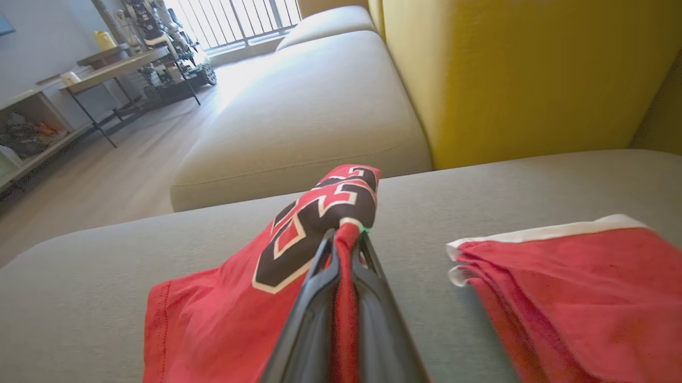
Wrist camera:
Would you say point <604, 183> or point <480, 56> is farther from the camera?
point <480, 56>
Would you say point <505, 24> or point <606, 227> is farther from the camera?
point <505, 24>
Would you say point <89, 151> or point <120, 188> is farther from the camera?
point <89, 151>
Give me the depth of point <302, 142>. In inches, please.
20.8 inches
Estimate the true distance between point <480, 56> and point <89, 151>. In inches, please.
108.8 inches
